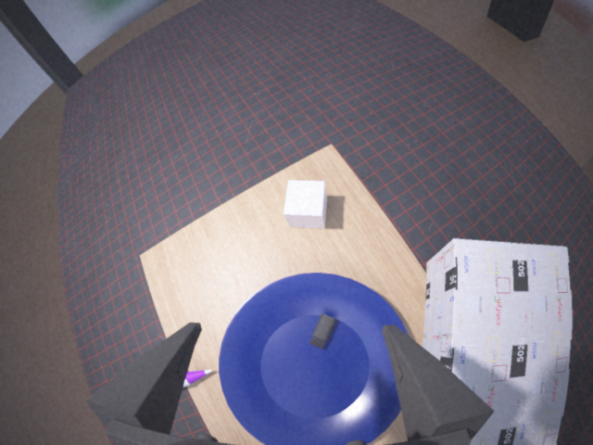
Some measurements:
1. what is distance of the plate seen at column 305, row 375 to the camera
Tell me briefly.
The plate seen at column 305, row 375 sits about 0.253 m away.
2. What distance separates the block seen at column 306, row 204 from the plate seen at column 305, row 375? Tell me briefly.
Somewhere around 0.172 m.
3. Is the separation between the block seen at column 306, row 204 and the camera under 0.2 m?
no
4. Is the camera closer to the plug seen at column 322, row 331 than to the point at column 194, row 132?
yes
5. does the point at column 473, row 59 sit closer to the lens than the point at column 484, row 84 does
no
6. please estimate depth for the box seen at column 504, row 333
Tell me briefly.
I'd estimate 0.168 m.
